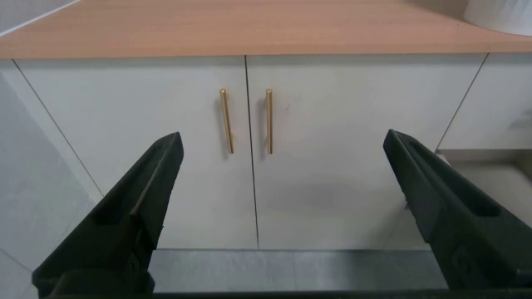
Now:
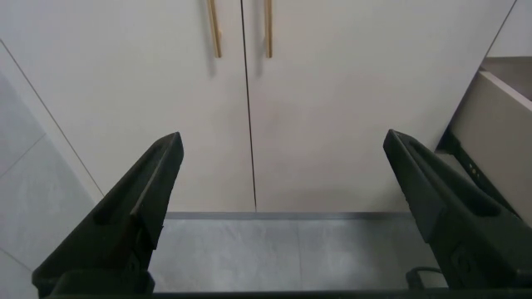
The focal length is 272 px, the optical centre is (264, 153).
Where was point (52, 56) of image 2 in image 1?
[103, 148]
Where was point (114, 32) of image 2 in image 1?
[151, 134]
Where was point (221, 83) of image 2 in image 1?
[232, 164]
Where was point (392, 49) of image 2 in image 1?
[367, 144]
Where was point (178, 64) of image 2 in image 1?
[199, 153]
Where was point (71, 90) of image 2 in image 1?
[114, 168]
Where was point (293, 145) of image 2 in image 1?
[289, 204]
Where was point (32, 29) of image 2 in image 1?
[90, 132]
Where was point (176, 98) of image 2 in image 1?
[196, 173]
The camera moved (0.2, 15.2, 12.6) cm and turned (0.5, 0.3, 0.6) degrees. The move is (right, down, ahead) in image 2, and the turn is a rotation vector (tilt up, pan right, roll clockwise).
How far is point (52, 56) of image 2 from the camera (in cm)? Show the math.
In image 1: (103, 148)
Lens distortion: small
Without the rotation = (103, 148) rotated by (-0.5, -0.3, -0.6) degrees = (101, 152)
Shift in y = 152 − 56 = 96 px
Pixels from centre = 152 − 153 = -1 px
Depth = (focal length × move down − pixels from centre × move ahead) ÷ shift = (272 × 15.2 − (-1) × 12.6) ÷ 96 = (4134.4 − (-12.6)) ÷ 96 = 4147 ÷ 96 = 43.2 cm
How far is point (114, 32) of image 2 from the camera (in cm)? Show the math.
In image 1: (151, 134)
Lens distortion: small
Without the rotation = (151, 134) rotated by (-0.5, -0.3, -0.6) degrees = (149, 138)
Shift in y = 138 − 32 = 106 px
Pixels from centre = 138 − 153 = -15 px
Depth = (focal length × move down − pixels from centre × move ahead) ÷ shift = (272 × 15.2 − (-15) × 12.6) ÷ 106 = (4134.4 − (-189)) ÷ 106 = 4323.4 ÷ 106 = 40.8 cm
